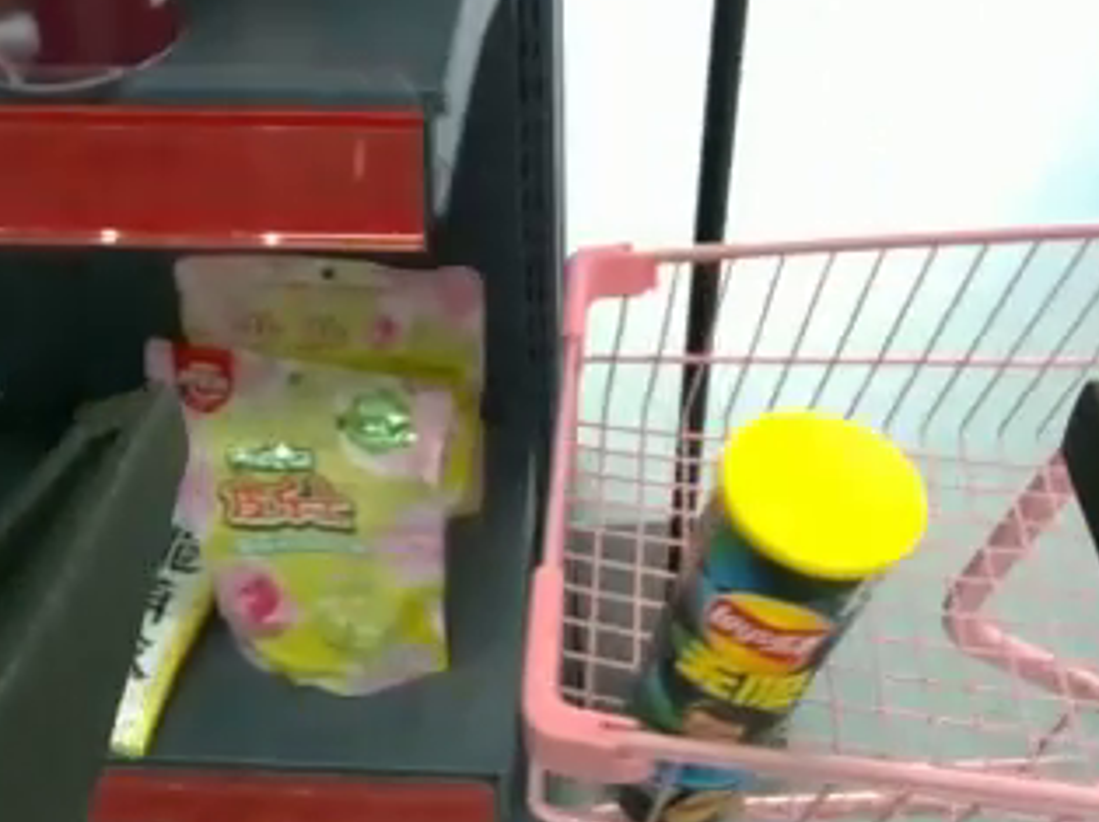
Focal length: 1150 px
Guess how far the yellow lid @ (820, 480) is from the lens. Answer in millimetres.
381 millimetres, roughly.
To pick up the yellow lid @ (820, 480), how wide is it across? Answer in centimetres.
Just about 7.0 centimetres.
